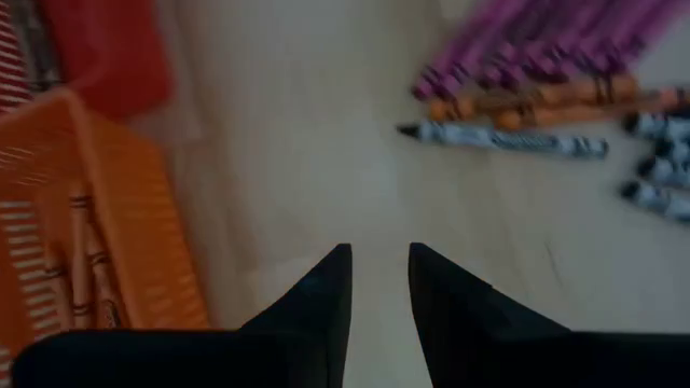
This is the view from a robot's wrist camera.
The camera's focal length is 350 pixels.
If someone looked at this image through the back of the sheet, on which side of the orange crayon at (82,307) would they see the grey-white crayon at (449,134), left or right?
left
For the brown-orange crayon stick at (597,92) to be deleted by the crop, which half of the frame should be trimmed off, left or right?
right
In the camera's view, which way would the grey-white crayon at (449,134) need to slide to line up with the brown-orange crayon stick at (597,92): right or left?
right
